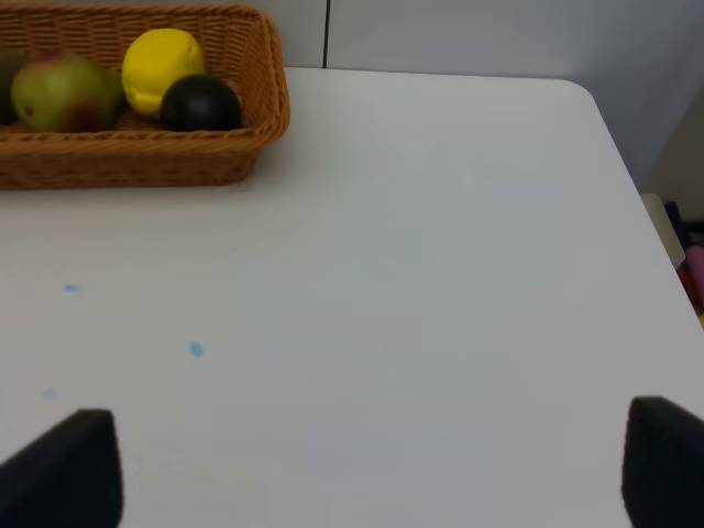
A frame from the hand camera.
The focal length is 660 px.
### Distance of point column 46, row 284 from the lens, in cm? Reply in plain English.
From the look of it, point column 46, row 284 is 47.1 cm from the camera.

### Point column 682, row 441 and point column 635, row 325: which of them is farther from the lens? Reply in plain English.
Between point column 682, row 441 and point column 635, row 325, the one lying at greater depth is point column 635, row 325.

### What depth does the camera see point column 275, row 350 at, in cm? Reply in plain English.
In this image, the depth of point column 275, row 350 is roughly 44.8 cm.

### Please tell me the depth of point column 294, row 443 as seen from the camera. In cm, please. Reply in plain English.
From the lens, point column 294, row 443 is about 40.4 cm away.

